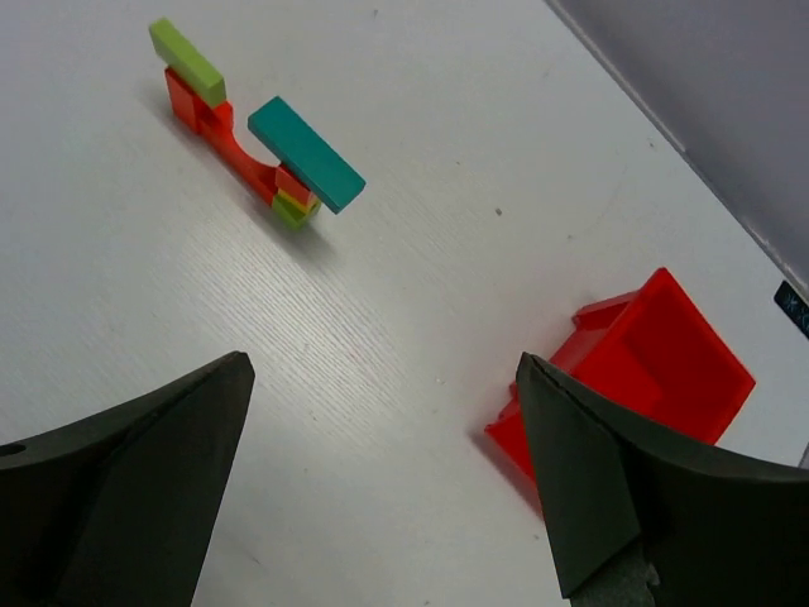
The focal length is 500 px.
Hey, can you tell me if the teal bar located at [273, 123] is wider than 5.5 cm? no
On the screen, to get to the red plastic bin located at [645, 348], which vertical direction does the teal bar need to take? down
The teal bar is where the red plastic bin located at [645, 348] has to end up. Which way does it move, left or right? left
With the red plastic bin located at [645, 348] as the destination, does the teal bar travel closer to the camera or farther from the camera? farther
